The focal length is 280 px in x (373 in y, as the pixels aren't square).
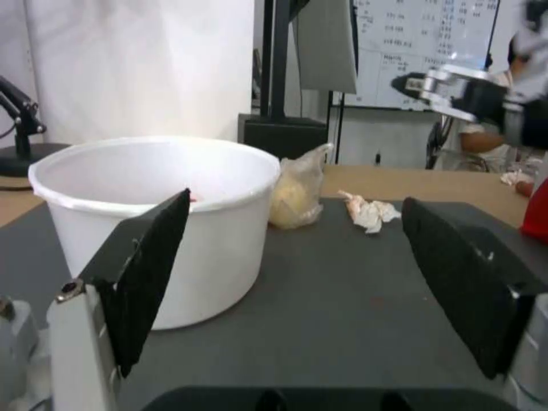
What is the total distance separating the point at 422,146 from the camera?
325.3 centimetres

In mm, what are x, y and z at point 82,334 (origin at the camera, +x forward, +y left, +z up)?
(62, 43, -22)

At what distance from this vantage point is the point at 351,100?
9.269 ft

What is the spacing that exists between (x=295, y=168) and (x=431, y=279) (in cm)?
31.9

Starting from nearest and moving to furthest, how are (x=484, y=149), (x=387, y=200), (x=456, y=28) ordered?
(x=387, y=200), (x=484, y=149), (x=456, y=28)

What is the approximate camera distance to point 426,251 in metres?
0.10

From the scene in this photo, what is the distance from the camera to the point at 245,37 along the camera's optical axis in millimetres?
722

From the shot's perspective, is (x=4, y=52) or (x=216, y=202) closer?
(x=216, y=202)

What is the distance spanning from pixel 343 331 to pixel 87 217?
20.7 centimetres

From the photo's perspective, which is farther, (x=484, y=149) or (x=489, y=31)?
(x=489, y=31)

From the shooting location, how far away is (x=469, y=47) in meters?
2.79

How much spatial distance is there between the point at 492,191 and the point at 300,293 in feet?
2.14

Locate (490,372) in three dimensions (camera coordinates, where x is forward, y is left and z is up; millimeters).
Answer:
(79, -62, -36)

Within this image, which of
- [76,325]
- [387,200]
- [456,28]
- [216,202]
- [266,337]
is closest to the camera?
[76,325]

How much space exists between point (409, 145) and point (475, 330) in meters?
3.55

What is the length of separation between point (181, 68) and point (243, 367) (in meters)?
0.67

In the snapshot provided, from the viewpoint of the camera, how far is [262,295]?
0.890 feet

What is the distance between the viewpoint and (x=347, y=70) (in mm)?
1696

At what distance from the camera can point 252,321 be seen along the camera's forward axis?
0.24 m

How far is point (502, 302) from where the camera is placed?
73mm

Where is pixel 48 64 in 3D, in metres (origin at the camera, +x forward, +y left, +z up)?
(0.686, 0.567, 0.268)

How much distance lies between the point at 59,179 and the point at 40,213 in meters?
0.17

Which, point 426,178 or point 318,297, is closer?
point 318,297
